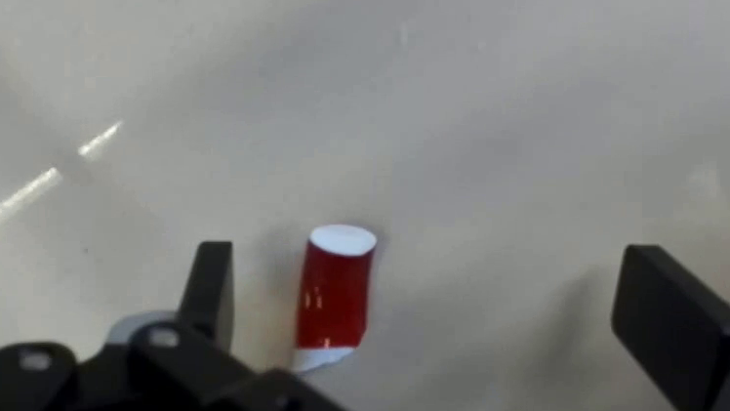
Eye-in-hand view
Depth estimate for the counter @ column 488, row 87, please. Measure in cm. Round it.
17
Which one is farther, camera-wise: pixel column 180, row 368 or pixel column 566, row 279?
pixel column 566, row 279
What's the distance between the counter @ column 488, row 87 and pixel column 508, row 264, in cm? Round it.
5
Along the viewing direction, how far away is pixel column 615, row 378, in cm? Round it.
21
